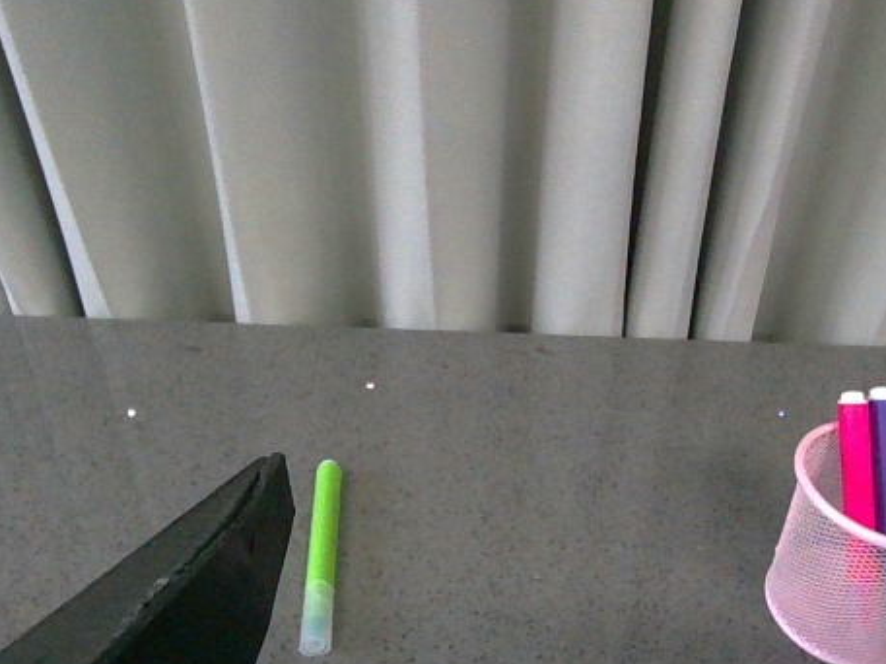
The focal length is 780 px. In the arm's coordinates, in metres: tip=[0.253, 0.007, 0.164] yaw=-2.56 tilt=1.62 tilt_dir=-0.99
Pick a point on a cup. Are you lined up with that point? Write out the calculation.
Cup: at (855, 583)
Spot straight below the gripper: below the picture
Offset right in the picture ≈ 0.155 m
Offset up in the picture ≈ 0.189 m
Picture right, in the arm's axes = (cos(yaw), sin(yaw)) = (cos(-2.56), sin(-2.56)) = (-0.836, -0.549)
Picture up, in the arm's axes = (-sin(yaw), cos(yaw)) = (0.549, -0.836)
Move = offset right · picture right + offset up · picture up = 0.155 · (-0.836, -0.549) + 0.189 · (0.549, -0.836) = (-0.026, -0.243) m
Target = tip + move = (0.253, 0.007) + (-0.026, -0.243) = (0.227, -0.236) m
Distance to move = √((-0.026)² + (-0.243)²) = 0.244 m
Lined up (within 0.02 m)? 0.244 ≥ 0.02, so no
